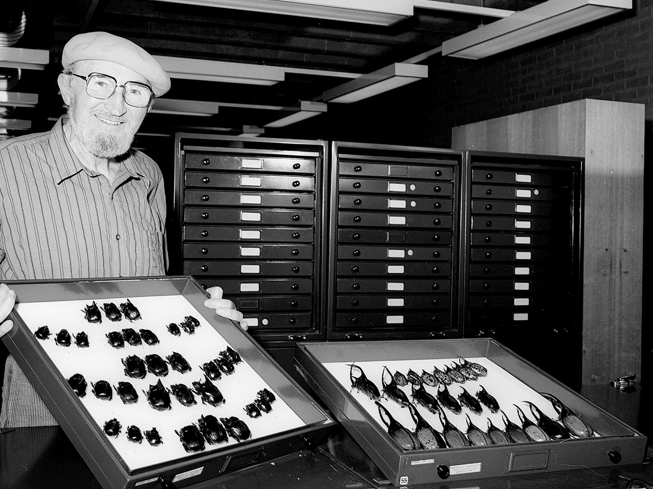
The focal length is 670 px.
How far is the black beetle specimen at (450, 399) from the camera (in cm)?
142.9
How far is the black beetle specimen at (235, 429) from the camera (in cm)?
118.8
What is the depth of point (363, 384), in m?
1.445
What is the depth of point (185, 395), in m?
1.225
